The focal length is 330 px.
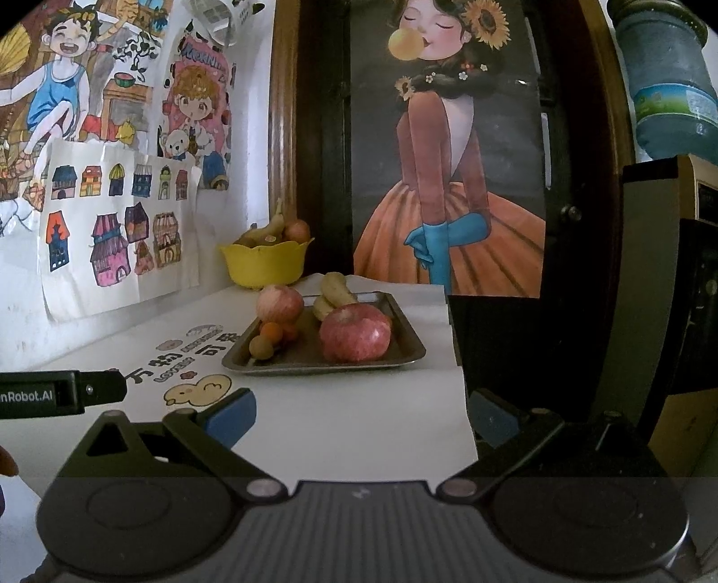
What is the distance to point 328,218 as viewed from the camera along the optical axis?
1057 mm

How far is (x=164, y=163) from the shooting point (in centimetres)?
49.9

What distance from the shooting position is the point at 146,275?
0.48m

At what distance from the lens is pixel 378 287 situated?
2.483 ft

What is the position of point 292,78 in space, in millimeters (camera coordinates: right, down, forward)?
(-184, -620, 717)

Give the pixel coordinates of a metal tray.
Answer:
(406,354)

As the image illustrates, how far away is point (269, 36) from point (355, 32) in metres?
0.33

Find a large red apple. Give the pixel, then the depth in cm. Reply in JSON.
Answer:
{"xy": [355, 332], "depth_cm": 30.9}

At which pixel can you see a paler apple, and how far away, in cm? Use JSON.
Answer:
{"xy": [279, 303], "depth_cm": 43.8}

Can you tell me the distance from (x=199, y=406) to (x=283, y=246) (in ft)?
1.45

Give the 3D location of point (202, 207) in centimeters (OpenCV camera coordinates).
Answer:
(-34.9, -22.5, 64.6)

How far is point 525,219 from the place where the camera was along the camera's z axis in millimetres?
946

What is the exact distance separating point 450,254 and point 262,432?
2.940 ft

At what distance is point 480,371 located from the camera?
112.2cm

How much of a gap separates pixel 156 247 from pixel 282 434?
45.5 centimetres

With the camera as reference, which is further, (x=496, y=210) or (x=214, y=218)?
(x=496, y=210)

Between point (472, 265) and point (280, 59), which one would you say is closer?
point (280, 59)

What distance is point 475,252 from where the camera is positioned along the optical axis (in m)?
1.00

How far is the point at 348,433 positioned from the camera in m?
0.25

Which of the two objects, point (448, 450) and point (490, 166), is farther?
point (490, 166)
